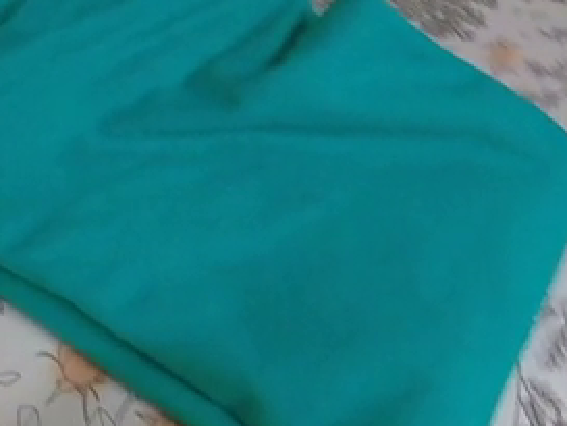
Query: depth from camera for the teal t-shirt at <229, 165>
(A) 0.240 m
(B) 0.150 m
Result: A
Query: Checking: how far is the spot at <499, 107> from my camera right now?
(A) 0.258 m
(B) 0.131 m
Result: A
Query: Please tell me the depth of the spot at <271, 325> as seen from the camera.
(A) 0.395 m
(B) 0.220 m
Result: B
Query: Need depth of the spot at <17, 308> from the camera.
(A) 0.223 m
(B) 0.365 m
Result: A
Query: Looking at this photo, is the spot at <561, 34> or the spot at <376, 375> farther from where the picture was taken?
(A) the spot at <561, 34>
(B) the spot at <376, 375>
Result: A
